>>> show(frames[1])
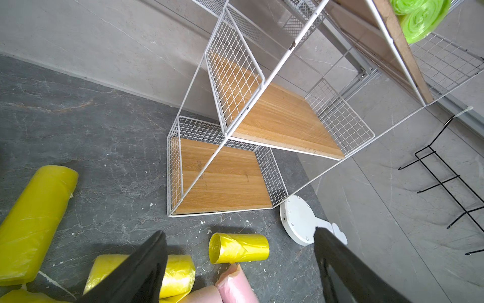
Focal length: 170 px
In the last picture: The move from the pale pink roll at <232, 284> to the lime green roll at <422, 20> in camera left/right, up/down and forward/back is 8 inches right, 14 inches up and 5 inches back.
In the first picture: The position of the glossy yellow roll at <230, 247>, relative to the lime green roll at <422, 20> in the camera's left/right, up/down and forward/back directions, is 8 inches left, 12 inches down and 6 inches forward.
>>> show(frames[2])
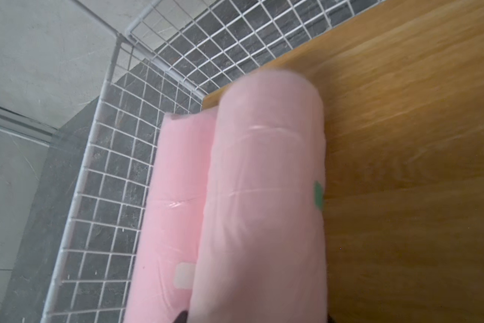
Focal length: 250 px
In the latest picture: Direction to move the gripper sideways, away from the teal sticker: left.
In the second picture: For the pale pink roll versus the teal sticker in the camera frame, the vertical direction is down.
